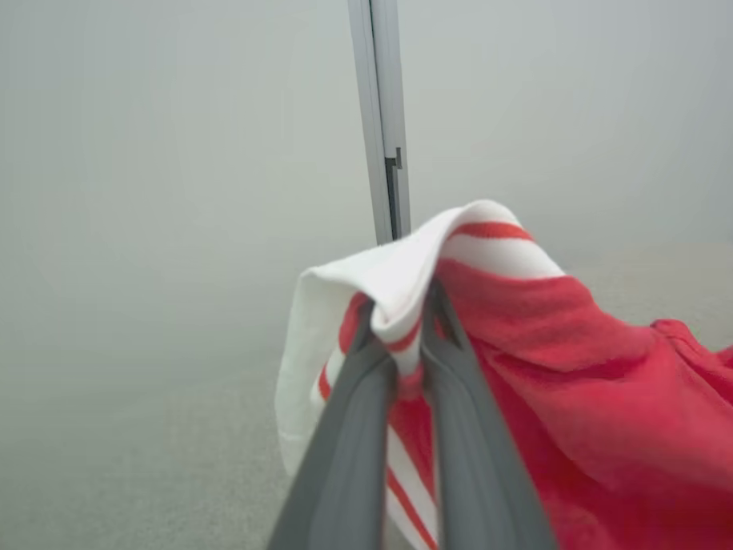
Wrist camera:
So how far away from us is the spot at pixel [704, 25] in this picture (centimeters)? 67
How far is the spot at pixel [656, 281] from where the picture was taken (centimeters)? 39
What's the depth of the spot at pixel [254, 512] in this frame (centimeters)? 23
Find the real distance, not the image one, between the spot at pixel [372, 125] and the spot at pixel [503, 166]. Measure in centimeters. 26
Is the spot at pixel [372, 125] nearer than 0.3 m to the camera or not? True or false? false
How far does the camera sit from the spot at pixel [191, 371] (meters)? 0.70
